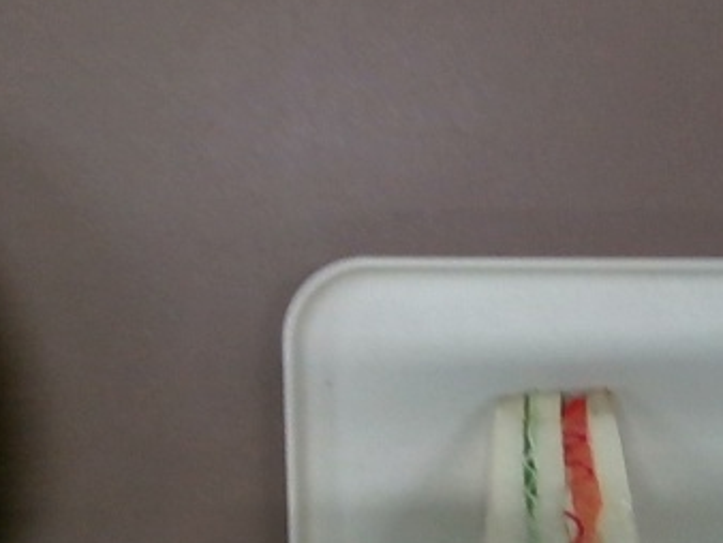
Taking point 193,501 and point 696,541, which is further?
point 193,501

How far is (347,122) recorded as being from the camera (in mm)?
340

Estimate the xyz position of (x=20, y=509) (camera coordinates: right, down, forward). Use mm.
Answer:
(-145, 103, 366)

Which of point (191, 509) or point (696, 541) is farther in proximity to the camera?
point (191, 509)

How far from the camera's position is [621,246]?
1.076 ft

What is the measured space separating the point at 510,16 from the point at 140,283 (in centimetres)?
18.4

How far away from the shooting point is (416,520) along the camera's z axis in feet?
1.126

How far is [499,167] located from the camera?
13.11 inches

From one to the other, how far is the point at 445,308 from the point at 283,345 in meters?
0.067

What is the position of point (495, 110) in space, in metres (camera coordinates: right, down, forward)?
(0.054, -0.064, 0.332)

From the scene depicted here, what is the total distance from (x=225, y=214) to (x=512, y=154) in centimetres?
11.8

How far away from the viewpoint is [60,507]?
36.4 cm

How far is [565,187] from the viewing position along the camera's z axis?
12.99 inches

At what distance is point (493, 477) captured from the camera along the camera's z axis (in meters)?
0.317

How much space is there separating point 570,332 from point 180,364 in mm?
162

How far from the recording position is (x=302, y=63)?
34.2 cm

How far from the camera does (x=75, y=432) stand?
361 millimetres

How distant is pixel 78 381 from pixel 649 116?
0.258 metres

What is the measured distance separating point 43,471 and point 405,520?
0.510ft

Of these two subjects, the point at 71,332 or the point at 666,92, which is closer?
the point at 666,92

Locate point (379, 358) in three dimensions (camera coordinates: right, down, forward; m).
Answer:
(0.008, 0.036, 0.342)
